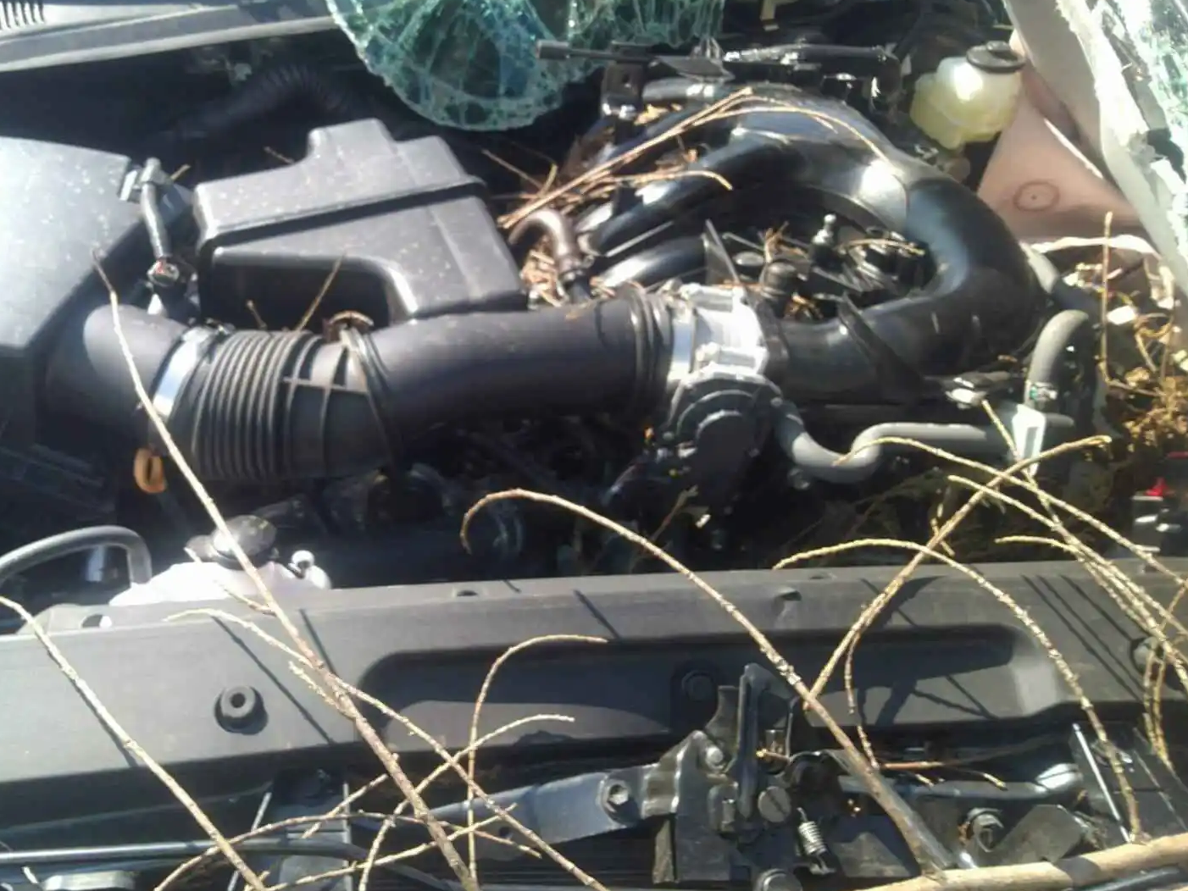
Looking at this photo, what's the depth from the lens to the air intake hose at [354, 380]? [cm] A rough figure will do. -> ~111 cm
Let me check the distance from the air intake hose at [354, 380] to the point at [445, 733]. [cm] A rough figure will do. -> ~27 cm
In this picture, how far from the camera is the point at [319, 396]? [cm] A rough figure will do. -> ~112 cm
